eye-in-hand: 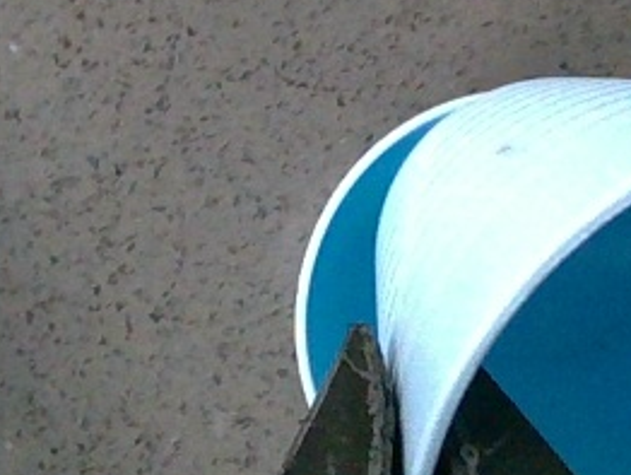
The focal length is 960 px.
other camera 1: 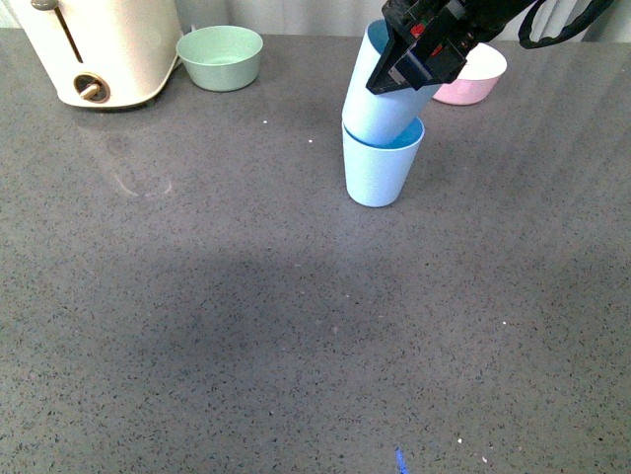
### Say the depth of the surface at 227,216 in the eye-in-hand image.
9.2in

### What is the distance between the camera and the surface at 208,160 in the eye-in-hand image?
9.2in

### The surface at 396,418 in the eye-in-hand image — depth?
3.5in

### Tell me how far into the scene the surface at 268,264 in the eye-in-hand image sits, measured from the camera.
9.3in

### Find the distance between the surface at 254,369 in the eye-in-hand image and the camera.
9.3in

